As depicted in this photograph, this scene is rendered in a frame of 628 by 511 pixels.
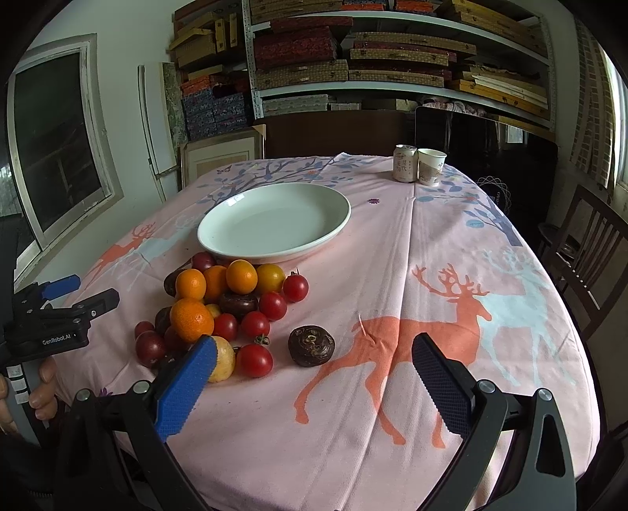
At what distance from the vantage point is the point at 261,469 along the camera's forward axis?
0.413ft

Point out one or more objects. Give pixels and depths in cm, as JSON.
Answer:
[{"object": "plate", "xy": [275, 222], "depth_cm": 41.5}]

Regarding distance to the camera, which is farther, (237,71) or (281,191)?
(237,71)

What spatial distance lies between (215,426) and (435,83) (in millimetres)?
1523

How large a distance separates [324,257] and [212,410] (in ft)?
0.785

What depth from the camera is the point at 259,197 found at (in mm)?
473

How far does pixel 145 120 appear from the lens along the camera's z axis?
1035 mm

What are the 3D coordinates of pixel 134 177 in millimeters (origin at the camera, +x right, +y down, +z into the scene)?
(-1124, -560, 1111)

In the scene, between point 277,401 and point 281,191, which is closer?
point 277,401

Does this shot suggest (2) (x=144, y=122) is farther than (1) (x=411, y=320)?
Yes

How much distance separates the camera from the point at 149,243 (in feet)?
1.360

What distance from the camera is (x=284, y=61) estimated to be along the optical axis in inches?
37.39

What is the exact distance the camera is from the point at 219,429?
0.152 metres

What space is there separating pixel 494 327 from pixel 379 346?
138 millimetres

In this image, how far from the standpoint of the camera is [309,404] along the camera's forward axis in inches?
6.79

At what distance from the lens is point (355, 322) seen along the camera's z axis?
242 millimetres

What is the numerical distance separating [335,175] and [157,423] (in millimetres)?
636

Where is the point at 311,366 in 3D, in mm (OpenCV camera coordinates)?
(-4, 88, 204)
